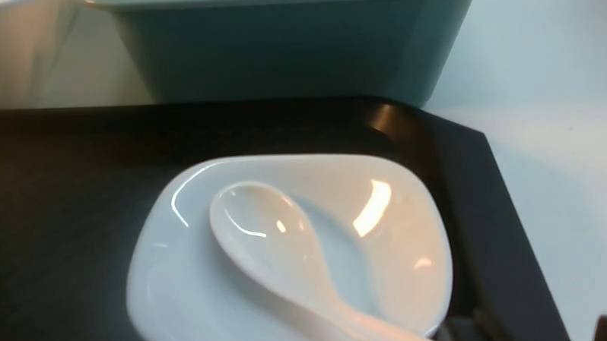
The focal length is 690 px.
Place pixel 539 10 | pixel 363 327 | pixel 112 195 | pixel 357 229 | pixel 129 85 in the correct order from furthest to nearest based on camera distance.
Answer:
pixel 539 10
pixel 129 85
pixel 112 195
pixel 357 229
pixel 363 327

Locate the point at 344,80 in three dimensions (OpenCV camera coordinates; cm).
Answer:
(2.3, -5.2, 39.8)

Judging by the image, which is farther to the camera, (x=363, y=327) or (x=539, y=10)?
(x=539, y=10)

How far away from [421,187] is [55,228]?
6.99 inches

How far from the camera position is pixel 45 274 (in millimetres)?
312

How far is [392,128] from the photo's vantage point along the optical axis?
38.5 cm

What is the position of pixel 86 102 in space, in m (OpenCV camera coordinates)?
(-0.136, -0.043, 0.428)

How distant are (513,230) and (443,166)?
0.051m

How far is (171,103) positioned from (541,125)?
0.700ft

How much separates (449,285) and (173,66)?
0.202 metres

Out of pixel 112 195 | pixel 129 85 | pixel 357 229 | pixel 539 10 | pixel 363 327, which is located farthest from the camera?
pixel 539 10

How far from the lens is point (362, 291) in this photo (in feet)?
0.933

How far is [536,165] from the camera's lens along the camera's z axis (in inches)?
14.68

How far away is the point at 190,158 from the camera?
0.376 metres

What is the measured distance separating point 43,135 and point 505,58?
0.296 metres

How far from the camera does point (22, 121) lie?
0.397 meters

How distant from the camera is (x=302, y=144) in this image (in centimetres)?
38.1

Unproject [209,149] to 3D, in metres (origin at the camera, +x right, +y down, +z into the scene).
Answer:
(-0.052, -0.012, 0.381)

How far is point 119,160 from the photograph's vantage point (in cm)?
37.6

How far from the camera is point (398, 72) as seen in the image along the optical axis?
1.296 feet

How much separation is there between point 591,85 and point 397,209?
0.201 m

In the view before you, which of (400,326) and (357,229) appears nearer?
(400,326)

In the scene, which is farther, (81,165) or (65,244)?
(81,165)
